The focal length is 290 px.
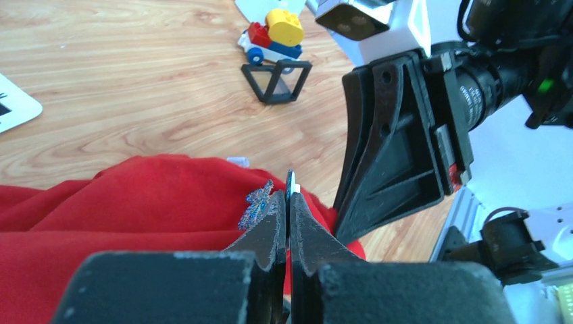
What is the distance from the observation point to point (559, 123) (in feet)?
0.720

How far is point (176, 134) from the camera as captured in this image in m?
0.339

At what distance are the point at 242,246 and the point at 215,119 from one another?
0.326 m

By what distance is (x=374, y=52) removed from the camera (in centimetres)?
20.5

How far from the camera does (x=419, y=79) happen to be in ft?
0.577

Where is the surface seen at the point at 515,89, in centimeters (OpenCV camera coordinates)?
(16.9, -5.7, 21.9)

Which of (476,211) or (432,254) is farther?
(476,211)

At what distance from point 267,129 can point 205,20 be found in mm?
223

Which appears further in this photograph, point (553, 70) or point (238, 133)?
point (238, 133)

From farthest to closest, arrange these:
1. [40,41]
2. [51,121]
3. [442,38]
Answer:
1. [442,38]
2. [40,41]
3. [51,121]

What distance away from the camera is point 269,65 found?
1.649ft

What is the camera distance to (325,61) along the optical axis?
0.652m

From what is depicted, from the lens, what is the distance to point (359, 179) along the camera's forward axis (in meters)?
0.190

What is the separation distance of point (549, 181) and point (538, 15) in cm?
64.4

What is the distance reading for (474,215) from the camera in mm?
686

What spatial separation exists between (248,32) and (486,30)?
36.6 cm

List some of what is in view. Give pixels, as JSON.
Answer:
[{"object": "brooch", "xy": [259, 202]}]

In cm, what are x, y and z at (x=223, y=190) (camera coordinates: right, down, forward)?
(-5.1, 2.0, 22.0)
